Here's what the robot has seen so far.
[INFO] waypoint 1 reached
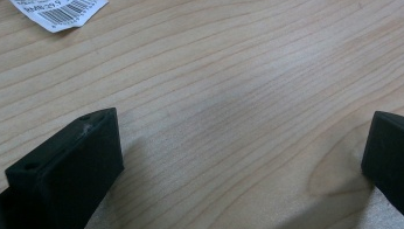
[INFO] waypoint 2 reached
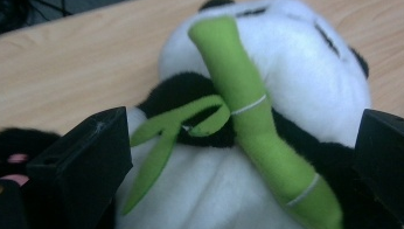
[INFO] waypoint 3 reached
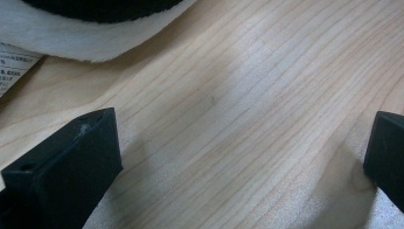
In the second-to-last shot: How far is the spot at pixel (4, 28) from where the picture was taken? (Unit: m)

About 1.173 metres

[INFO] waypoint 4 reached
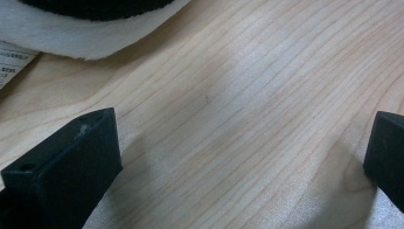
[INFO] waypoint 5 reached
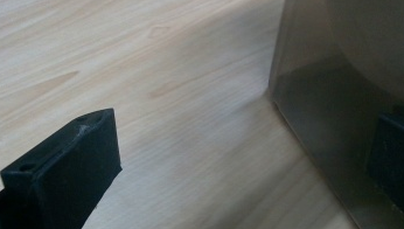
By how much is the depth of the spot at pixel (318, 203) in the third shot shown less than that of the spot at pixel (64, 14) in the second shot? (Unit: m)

1.133 metres

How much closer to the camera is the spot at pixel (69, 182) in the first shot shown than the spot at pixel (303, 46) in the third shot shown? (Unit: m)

0.052 metres

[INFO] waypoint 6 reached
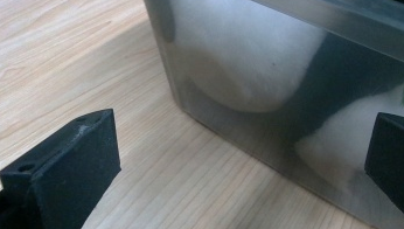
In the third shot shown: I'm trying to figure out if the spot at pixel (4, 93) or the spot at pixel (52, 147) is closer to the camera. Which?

The spot at pixel (52, 147)

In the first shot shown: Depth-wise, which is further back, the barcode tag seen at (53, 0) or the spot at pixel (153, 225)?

The barcode tag seen at (53, 0)

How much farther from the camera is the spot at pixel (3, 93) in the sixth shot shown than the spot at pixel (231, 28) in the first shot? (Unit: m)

0.091 metres

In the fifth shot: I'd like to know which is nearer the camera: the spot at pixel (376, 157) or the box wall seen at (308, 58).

The spot at pixel (376, 157)

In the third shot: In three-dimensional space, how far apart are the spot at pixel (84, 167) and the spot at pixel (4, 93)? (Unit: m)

About 0.074 metres

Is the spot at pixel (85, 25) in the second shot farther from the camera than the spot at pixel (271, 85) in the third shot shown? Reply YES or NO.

YES

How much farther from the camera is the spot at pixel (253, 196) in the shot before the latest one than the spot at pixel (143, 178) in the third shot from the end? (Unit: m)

0.054 metres

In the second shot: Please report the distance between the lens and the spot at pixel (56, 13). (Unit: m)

About 1.232 metres

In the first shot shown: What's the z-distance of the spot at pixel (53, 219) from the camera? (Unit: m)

About 0.060 metres

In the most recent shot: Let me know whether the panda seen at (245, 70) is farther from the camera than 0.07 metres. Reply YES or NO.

YES

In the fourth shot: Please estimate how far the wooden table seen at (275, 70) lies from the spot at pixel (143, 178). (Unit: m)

About 0.071 metres

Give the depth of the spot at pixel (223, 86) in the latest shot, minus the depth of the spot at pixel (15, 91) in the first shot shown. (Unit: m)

0.030 metres

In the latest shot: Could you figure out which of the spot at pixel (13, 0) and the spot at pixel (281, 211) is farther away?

The spot at pixel (13, 0)

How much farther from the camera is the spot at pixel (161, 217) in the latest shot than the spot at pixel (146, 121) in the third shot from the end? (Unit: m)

0.050 metres

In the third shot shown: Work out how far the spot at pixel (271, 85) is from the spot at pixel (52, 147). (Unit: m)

About 0.083 metres

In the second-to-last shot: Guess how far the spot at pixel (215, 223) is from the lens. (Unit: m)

About 0.144 metres

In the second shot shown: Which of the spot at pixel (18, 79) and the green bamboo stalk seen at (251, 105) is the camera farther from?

The spot at pixel (18, 79)

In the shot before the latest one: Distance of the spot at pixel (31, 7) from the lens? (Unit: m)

About 0.245 metres

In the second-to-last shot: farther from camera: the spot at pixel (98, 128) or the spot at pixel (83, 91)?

The spot at pixel (83, 91)

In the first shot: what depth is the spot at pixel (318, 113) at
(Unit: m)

About 0.103 metres

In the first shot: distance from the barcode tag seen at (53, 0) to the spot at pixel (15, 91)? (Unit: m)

About 0.053 metres

